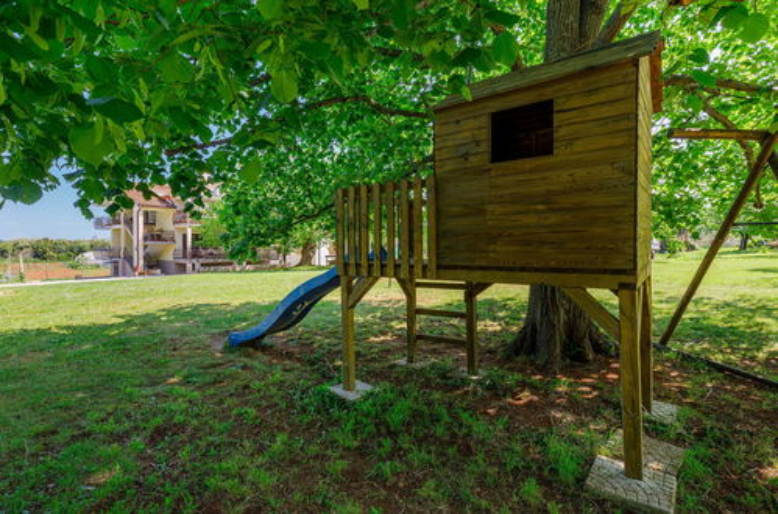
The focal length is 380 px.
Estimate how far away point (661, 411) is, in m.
3.830
